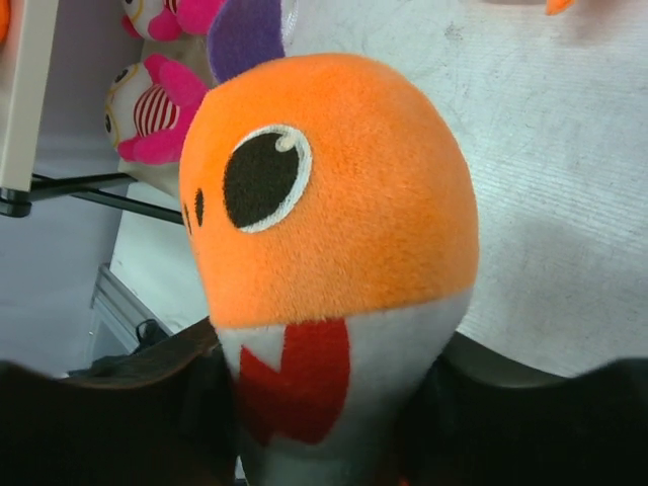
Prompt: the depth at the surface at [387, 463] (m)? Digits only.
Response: 0.09

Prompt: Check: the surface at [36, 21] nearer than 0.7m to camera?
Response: yes

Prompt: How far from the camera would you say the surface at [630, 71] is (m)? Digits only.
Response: 0.26

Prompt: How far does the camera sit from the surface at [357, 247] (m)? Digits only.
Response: 0.07

